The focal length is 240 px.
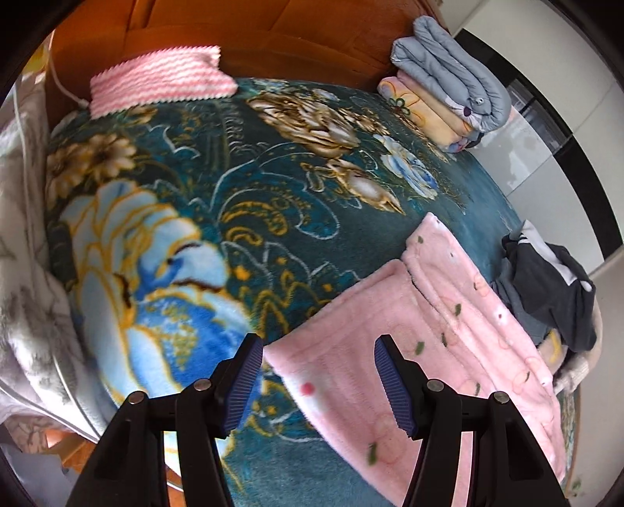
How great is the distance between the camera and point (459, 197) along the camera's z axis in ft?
1.76

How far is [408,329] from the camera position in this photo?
20.0 centimetres

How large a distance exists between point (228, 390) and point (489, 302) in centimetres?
39.6

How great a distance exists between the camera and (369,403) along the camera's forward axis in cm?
14.6

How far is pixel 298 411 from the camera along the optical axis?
0.449 ft

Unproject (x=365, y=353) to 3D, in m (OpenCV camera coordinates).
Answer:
(0.037, 0.057, 0.165)

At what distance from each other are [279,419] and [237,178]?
0.676 ft

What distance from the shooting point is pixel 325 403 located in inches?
5.13

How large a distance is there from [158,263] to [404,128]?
774mm

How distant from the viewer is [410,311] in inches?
8.06

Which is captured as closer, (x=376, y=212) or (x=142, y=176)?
(x=142, y=176)

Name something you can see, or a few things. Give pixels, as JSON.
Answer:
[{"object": "pink-striped cloth", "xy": [156, 79]}]

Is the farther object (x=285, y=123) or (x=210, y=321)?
(x=285, y=123)

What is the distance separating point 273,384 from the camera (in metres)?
0.14

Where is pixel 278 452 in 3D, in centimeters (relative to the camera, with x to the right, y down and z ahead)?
(-2.3, 11.0, 11.8)

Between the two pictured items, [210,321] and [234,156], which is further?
[234,156]

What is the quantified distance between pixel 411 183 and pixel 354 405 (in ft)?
1.34

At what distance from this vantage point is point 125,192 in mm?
141
